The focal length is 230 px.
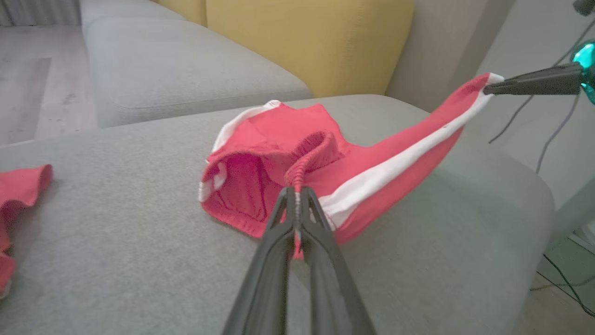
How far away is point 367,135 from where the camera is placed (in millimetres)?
405

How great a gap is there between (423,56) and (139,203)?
926 millimetres

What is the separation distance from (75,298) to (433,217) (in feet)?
1.149

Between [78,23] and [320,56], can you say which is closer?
[320,56]

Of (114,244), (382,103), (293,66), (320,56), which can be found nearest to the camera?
(114,244)

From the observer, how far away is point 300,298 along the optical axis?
178mm

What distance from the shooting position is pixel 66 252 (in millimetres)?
170

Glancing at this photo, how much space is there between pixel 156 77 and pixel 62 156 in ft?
1.165

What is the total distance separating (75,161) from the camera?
251 mm

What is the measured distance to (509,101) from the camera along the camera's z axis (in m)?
0.800

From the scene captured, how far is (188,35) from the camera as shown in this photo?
0.912 m

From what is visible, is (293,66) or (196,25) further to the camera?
(196,25)

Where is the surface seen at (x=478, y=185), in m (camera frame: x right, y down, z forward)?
(0.292, 0.013, 0.358)

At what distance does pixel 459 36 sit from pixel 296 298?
2.909ft

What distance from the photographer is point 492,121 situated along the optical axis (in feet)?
2.837

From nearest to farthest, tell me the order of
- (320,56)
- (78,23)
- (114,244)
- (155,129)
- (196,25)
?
(114,244)
(155,129)
(320,56)
(196,25)
(78,23)

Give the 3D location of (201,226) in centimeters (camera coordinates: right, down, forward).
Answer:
(-8.9, 4.5, 20.8)

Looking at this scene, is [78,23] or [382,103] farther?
[78,23]

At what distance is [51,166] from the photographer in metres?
0.222

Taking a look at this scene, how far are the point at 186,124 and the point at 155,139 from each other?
57 millimetres

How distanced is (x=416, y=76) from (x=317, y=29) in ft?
1.294

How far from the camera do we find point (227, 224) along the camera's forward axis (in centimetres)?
21.4

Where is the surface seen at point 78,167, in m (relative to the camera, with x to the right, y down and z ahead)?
(-0.245, -0.012, 0.244)
